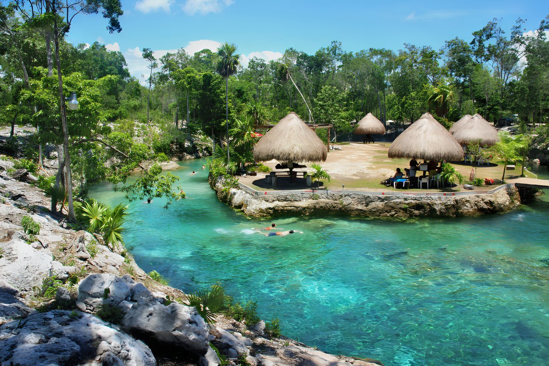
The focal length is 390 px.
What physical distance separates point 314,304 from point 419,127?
48.7 ft

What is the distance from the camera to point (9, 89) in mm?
29172

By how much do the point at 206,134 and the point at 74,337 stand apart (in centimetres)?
3839

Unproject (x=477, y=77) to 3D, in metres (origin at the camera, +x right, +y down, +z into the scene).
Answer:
(24.60, -12.79, 47.06)

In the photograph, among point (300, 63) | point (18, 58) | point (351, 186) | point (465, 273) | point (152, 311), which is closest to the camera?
point (152, 311)

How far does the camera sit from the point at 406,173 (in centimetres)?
2238

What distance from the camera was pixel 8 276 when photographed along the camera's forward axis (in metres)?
7.92

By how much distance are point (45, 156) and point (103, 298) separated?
2557 cm

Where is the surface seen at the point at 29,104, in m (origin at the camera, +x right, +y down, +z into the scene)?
(-13.68, -4.37, 21.62)

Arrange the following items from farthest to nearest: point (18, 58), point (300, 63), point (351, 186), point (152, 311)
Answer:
point (300, 63) → point (18, 58) → point (351, 186) → point (152, 311)

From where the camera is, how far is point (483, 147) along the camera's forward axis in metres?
30.0

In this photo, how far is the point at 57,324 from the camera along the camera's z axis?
208 inches

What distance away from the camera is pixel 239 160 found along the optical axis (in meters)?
26.5

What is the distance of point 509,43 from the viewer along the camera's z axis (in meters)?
51.6

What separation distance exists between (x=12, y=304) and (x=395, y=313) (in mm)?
8887

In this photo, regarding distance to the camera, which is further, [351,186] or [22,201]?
[351,186]

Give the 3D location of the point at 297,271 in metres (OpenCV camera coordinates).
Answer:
(0.81, 3.09, 13.57)

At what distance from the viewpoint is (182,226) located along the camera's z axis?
19.0 meters

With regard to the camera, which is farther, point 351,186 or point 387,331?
point 351,186

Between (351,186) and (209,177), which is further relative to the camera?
(209,177)

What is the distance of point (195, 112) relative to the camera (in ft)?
164

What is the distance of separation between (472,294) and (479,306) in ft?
2.26

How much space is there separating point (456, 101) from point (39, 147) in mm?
48235
